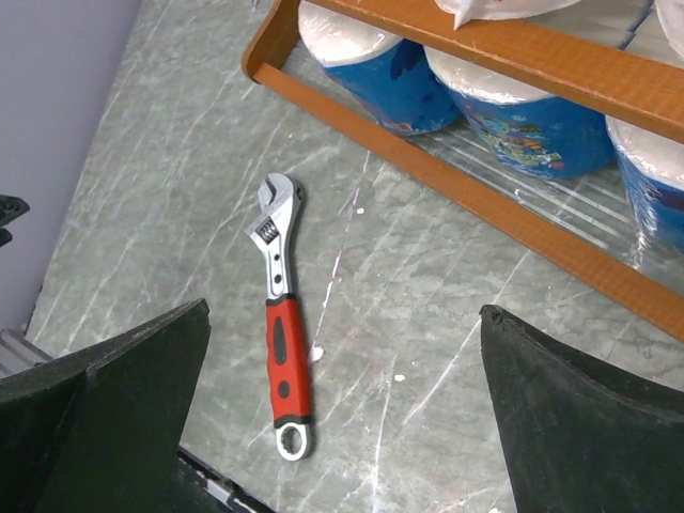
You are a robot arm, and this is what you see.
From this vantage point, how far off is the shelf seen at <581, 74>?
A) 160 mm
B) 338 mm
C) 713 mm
A)
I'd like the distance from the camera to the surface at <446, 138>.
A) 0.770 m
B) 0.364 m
B)
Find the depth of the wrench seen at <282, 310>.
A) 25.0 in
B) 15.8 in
B)
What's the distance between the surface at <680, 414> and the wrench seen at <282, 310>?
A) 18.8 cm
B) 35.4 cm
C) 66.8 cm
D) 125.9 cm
B)
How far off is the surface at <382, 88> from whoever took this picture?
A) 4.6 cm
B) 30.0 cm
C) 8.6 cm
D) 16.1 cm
B)
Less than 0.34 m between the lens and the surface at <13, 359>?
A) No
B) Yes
A)
